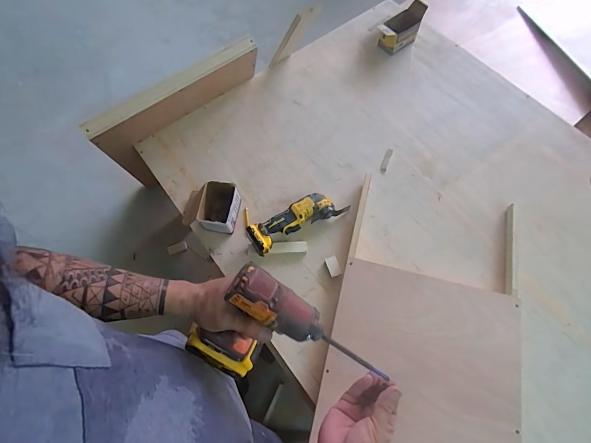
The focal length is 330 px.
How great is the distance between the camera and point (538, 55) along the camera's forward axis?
6.098 ft

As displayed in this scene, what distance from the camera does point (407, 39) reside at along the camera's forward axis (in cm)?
121.4

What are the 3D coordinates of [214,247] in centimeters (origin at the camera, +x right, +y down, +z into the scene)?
(-24.0, 7.7, 96.4)

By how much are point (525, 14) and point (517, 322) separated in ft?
7.02

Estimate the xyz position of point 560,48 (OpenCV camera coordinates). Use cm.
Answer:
(151.8, -99.0, 186.6)

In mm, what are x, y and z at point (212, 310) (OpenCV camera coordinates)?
(-110, 117, 429)

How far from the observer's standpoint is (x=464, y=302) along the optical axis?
0.82m

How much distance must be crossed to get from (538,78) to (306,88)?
1.45m

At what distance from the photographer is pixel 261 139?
1.14 meters

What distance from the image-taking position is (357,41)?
1.27m

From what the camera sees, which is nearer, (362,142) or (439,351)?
(439,351)

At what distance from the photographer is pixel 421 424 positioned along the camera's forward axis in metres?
0.76

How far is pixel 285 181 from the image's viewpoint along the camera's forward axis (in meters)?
1.05

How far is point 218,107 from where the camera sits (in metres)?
1.17

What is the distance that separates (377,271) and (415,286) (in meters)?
0.10

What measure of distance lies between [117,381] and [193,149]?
940 mm

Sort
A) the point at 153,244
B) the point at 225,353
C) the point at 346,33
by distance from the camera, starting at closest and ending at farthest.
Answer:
1. the point at 225,353
2. the point at 346,33
3. the point at 153,244

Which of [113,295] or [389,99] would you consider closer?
[113,295]

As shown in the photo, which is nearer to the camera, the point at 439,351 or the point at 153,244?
the point at 439,351

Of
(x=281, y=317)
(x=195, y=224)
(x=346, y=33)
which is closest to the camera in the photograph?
(x=281, y=317)

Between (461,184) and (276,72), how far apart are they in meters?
0.77

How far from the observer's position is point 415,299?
82.7 centimetres

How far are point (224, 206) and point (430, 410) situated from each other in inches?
30.16
